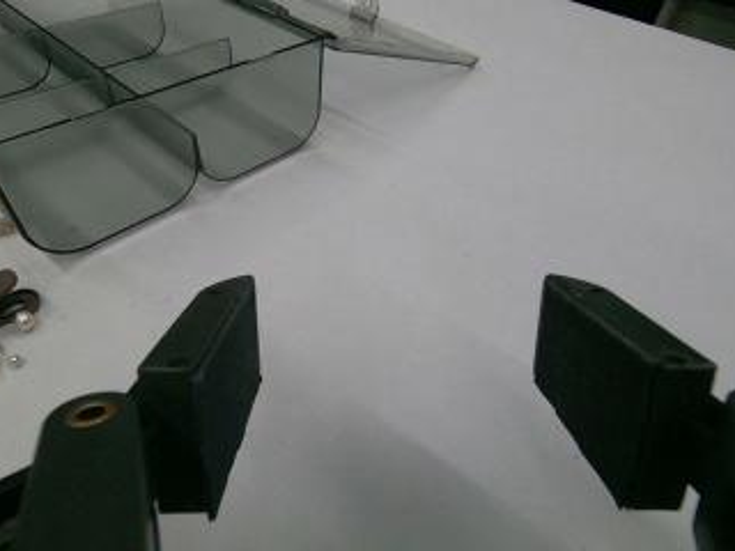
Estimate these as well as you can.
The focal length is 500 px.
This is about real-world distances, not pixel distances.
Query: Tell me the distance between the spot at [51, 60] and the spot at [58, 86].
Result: Estimated: 1.2 centimetres.
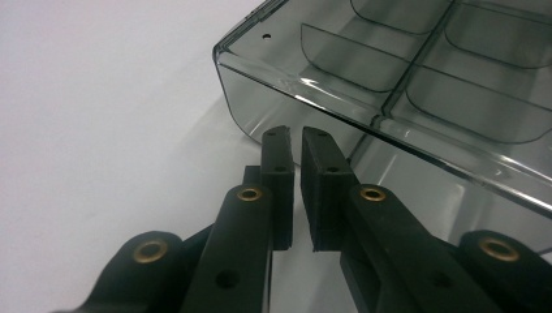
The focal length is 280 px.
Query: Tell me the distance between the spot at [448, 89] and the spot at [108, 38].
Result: Estimated: 22.3 centimetres.
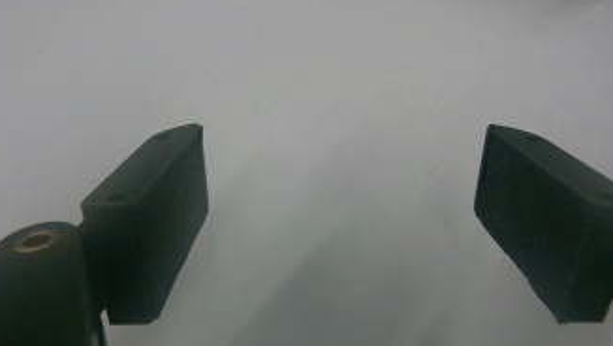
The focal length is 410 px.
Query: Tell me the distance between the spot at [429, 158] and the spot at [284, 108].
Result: Estimated: 6.1 centimetres.
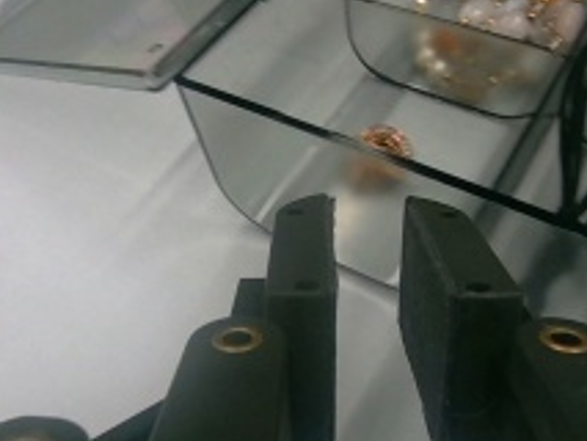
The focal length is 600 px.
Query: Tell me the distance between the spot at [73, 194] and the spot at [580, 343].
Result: Estimated: 14.0 centimetres.
